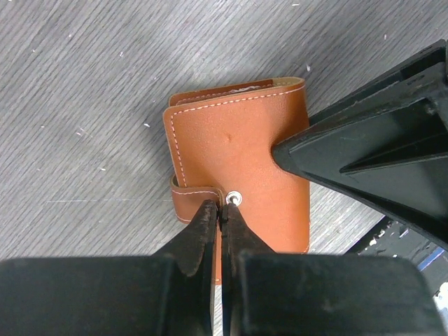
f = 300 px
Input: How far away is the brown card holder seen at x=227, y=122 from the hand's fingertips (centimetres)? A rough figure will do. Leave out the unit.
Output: 4
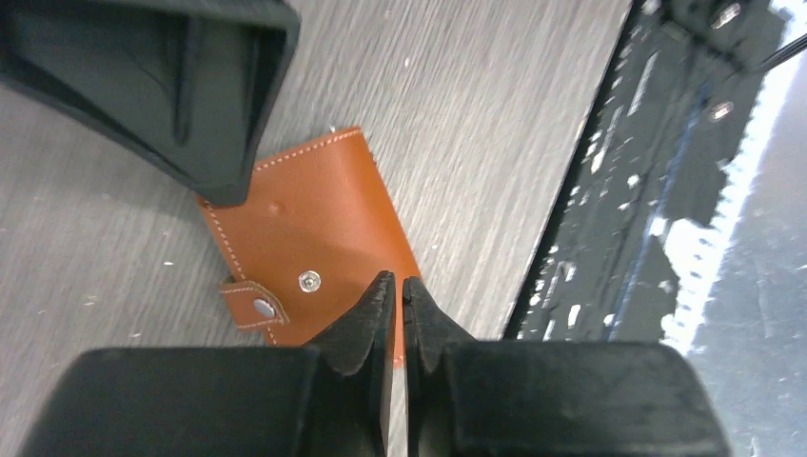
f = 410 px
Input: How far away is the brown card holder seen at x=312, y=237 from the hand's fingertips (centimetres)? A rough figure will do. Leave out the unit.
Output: 4
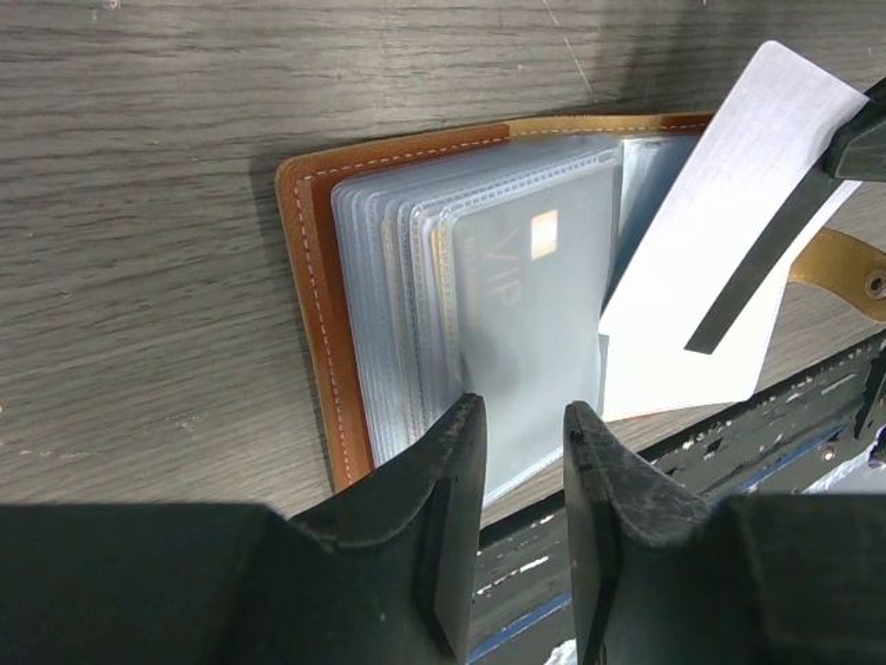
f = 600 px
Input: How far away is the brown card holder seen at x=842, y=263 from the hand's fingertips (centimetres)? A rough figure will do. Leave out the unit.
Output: 12
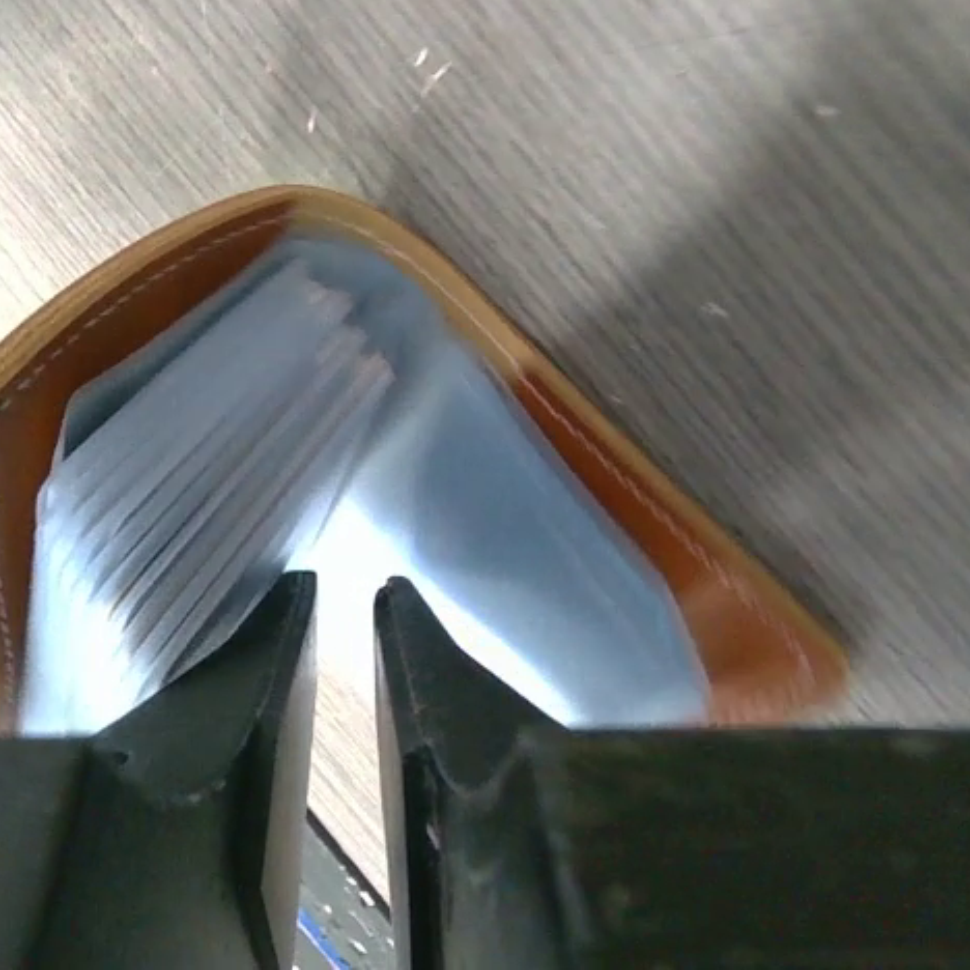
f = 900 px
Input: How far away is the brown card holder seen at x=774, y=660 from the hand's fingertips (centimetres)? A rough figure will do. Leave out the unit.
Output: 7
